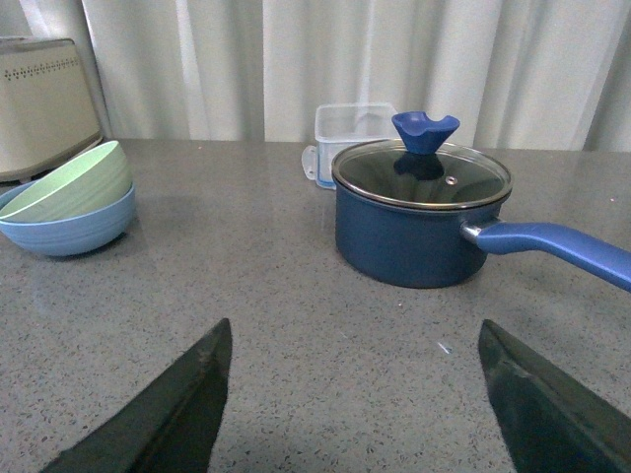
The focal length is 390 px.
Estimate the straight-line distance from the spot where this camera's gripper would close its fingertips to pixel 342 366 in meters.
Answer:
0.196

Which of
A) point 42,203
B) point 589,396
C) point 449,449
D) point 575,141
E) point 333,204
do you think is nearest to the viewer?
point 589,396

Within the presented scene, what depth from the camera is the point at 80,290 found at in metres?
0.361

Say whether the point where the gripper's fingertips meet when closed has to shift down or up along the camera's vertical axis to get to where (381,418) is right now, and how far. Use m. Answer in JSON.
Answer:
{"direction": "down", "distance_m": 0.090}

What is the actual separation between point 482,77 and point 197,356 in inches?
28.22

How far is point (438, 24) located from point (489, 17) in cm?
7.8

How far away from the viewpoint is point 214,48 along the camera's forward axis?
2.198ft

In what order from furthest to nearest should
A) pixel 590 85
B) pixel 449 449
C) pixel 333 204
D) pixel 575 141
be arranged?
pixel 575 141, pixel 590 85, pixel 333 204, pixel 449 449

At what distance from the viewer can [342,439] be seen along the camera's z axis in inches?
9.30

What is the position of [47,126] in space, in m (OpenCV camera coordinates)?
(-0.411, -0.176, 0.595)

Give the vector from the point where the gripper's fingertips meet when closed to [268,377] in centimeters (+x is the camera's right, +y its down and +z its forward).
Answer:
(-4.1, 7.4, 17.5)

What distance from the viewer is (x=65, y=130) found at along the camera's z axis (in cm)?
63.6

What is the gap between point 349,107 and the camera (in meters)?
0.705

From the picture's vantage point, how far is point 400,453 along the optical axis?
22.8 centimetres

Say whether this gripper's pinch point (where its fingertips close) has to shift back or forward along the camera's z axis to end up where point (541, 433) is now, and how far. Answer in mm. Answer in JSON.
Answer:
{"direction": "back", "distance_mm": 23}

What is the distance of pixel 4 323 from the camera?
32.4cm

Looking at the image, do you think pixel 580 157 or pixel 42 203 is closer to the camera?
pixel 42 203

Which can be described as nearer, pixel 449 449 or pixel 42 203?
pixel 449 449

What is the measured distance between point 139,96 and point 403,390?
2.306 feet

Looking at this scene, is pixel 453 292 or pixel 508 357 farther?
pixel 453 292

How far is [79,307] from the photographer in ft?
1.115

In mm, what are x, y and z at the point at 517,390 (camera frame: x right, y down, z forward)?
(43, 32, 84)

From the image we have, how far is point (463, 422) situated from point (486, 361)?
17.8 centimetres

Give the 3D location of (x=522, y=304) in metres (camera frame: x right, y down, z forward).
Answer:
(0.182, 0.055, 0.344)

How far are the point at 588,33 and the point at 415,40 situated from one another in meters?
0.268

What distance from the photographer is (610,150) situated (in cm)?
73.5

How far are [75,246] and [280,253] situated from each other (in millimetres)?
201
